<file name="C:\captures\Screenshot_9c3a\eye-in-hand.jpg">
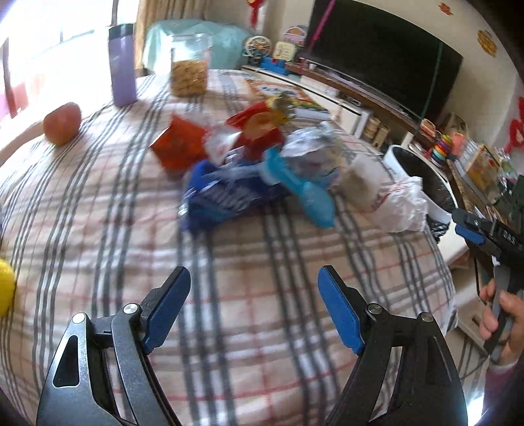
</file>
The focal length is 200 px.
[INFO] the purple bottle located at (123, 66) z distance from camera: 0.263 meters
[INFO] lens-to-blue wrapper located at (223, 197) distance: 0.155 meters
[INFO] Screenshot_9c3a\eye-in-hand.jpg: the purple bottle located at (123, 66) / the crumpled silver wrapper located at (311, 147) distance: 0.410 meters
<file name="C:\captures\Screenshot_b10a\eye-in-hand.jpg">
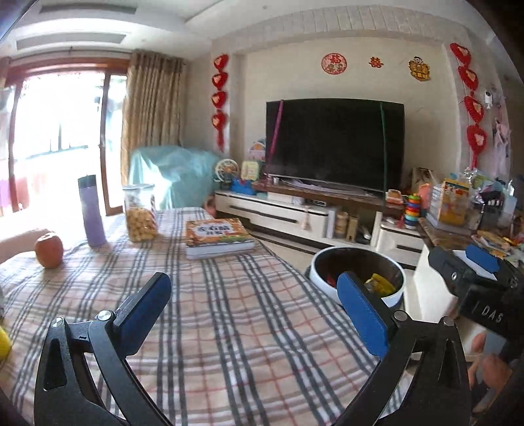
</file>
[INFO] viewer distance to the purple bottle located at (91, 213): 0.418 meters
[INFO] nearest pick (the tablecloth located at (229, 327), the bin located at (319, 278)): the tablecloth
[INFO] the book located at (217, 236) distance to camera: 0.489 meters
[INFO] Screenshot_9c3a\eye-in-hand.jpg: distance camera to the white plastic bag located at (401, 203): 0.186 meters
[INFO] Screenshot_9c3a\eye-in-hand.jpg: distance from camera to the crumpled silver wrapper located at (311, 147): 0.186 meters
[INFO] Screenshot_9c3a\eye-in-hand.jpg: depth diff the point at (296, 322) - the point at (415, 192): -0.037 meters
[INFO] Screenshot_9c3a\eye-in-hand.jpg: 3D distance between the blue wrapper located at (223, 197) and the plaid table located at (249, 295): 0.079 meters
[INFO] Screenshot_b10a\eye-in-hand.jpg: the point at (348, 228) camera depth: 1.409 meters
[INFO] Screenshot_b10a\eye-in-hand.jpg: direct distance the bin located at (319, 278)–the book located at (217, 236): 0.268 meters
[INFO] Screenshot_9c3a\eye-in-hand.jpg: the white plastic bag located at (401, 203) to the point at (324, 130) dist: 0.121 meters
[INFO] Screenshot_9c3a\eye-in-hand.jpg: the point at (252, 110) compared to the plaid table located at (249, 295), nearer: the plaid table located at (249, 295)
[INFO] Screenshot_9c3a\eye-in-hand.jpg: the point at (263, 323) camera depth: 0.136 meters
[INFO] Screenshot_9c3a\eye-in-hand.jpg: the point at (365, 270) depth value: 0.172 meters
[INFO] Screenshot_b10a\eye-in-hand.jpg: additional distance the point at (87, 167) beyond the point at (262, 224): 0.739 meters
